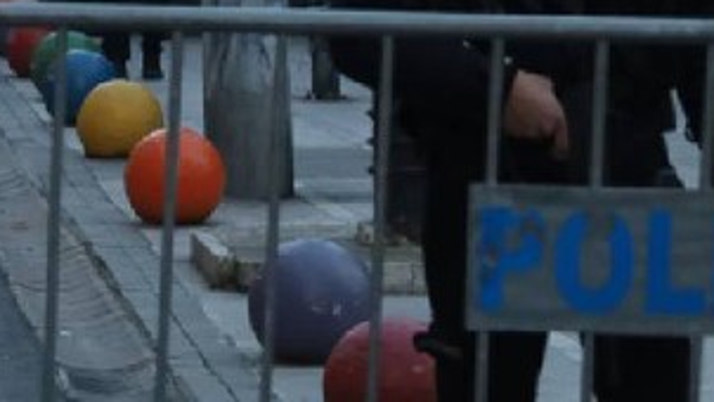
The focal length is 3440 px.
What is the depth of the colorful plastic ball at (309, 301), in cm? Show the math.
Endpoints: (310, 237), (310, 365)
Real size ≈ 26.9 cm
Size in the image = 365 - 237 = 128 px
Depth = focal length × real size / size in the image = 3440 × 26.9 / 128 = 722.9 cm
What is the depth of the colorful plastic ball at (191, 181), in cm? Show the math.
Endpoints: (123, 176), (225, 176)
Real size ≈ 29.7 cm
Size in the image = 225 - 123 = 102 px
Depth = focal length × real size / size in the image = 3440 × 29.7 / 102 = 1001.6 cm
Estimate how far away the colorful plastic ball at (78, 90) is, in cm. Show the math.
Endpoints: (101, 51), (48, 113)
Real size ≈ 26.2 cm
Size in the image = √((101 - 48)² + (113 - 51)²) = 82 px
Depth = focal length × real size / size in the image = 3440 × 26.2 / 82 = 1099.1 cm
